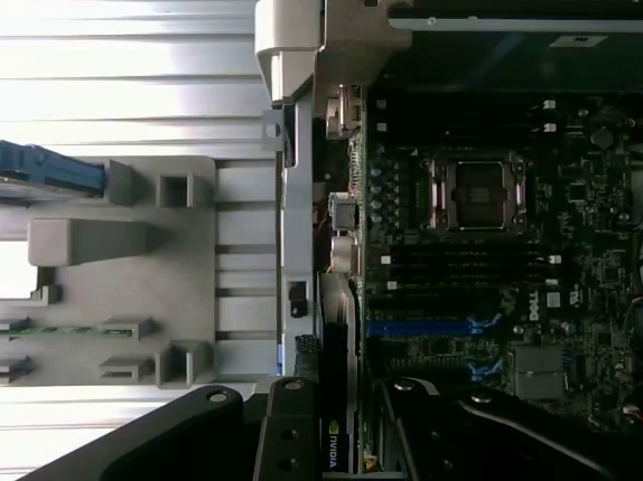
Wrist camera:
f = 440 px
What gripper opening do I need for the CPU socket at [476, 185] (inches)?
Approx. 3.3in.
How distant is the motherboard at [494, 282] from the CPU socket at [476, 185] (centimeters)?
Approx. 8.8cm.
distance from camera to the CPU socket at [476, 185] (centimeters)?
Approx. 39.2cm.
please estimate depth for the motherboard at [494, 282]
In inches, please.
Approx. 15.3in.
